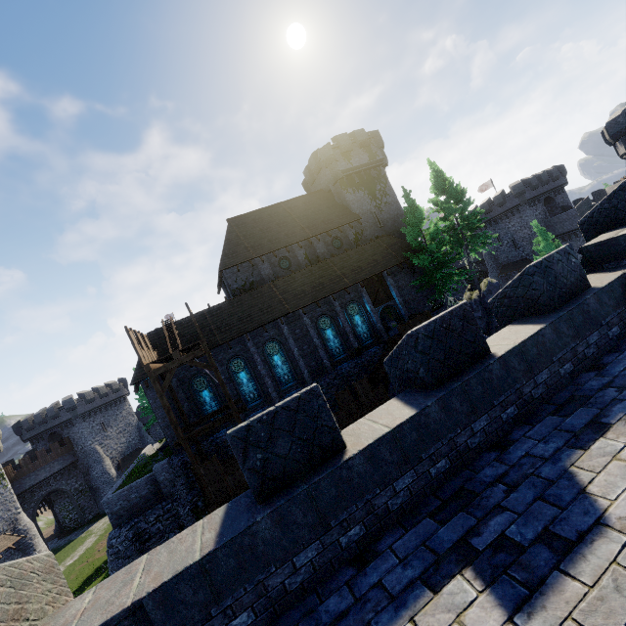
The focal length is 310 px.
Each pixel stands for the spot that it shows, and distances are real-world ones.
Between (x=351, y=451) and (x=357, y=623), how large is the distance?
163cm

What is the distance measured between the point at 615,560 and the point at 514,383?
8.69 feet

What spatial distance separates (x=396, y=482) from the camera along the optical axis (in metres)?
4.18

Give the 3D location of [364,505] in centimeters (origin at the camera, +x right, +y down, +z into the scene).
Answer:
(66, 246, 400)

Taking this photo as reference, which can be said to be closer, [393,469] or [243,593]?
[243,593]

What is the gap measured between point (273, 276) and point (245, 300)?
4.16 metres

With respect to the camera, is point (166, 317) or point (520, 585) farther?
point (166, 317)

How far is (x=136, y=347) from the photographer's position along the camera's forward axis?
16.0 metres

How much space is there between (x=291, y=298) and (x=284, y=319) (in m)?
1.92

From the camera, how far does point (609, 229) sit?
7809 mm

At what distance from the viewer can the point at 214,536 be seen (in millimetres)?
3672

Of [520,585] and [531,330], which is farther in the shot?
[531,330]

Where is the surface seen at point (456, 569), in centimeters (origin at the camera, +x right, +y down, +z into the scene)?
(144, 258, 315)

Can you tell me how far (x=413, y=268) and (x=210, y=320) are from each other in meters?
19.4

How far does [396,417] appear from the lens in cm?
455

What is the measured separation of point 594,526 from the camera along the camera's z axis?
9.62 feet

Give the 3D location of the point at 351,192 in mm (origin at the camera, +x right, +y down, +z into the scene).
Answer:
(4093, -12796, 33156)

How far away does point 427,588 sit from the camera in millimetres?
3070

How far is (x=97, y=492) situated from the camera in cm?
4562

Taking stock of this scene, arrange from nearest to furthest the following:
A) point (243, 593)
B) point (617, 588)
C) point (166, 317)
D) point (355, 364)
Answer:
point (617, 588), point (243, 593), point (355, 364), point (166, 317)

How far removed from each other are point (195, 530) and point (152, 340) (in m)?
22.4

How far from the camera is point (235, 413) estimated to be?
1709cm

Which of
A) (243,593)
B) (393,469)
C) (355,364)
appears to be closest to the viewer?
(243,593)
